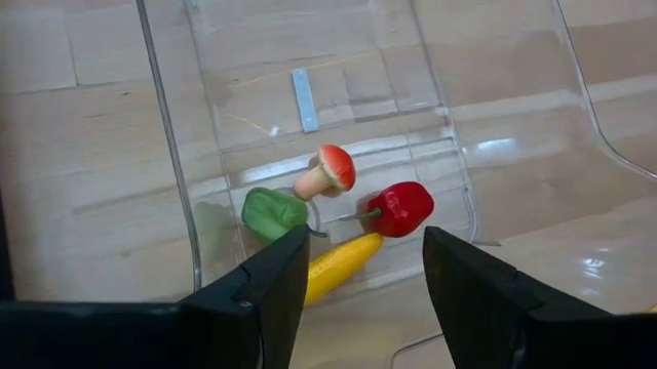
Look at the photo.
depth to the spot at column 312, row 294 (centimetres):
18
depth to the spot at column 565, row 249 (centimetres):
23
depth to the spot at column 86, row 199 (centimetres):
18
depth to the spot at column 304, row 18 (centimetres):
22
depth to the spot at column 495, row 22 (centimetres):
25
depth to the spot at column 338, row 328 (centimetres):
19
